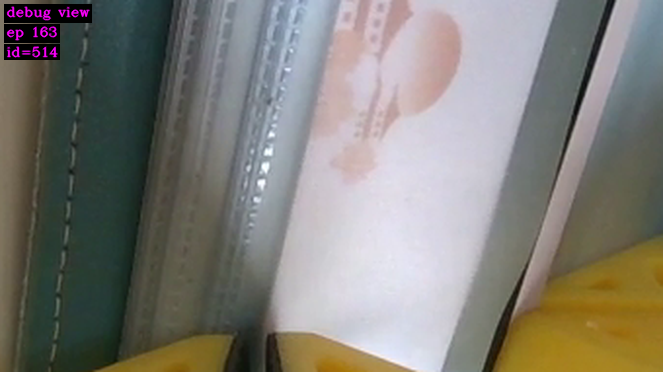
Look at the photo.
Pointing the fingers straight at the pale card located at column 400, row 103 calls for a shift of 18 millimetres right and 29 millimetres up.
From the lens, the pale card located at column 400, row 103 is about 92 millimetres away.
